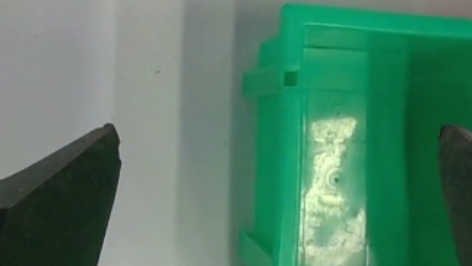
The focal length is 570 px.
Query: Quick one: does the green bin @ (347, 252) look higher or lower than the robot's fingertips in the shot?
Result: Lower
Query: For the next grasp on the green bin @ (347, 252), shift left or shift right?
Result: Right
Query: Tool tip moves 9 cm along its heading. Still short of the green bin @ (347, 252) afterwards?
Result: No
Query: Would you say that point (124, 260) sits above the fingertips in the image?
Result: No
